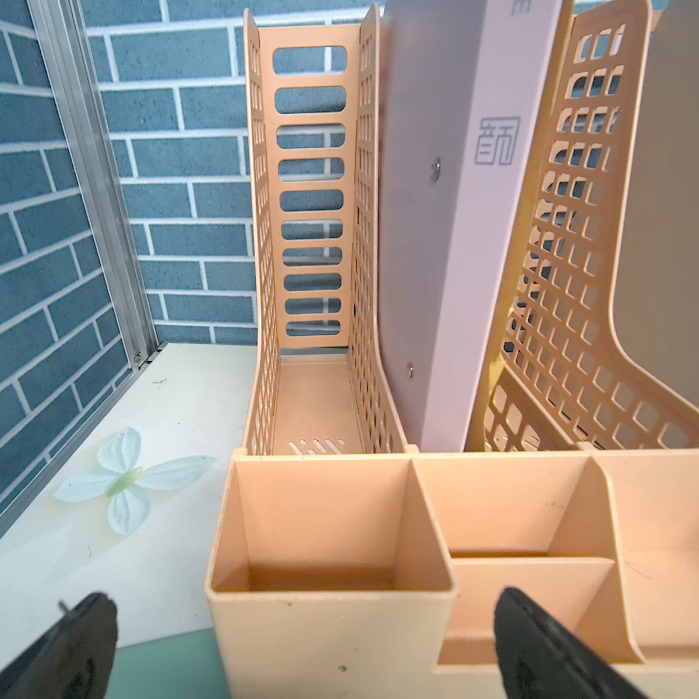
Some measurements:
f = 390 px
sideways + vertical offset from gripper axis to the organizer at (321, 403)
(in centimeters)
Right: 1.4 cm, down: 11.5 cm
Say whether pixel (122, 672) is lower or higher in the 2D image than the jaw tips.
Lower
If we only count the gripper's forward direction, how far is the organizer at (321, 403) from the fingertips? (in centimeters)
Roughly 25.6 cm
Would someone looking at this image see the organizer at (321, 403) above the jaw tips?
Yes
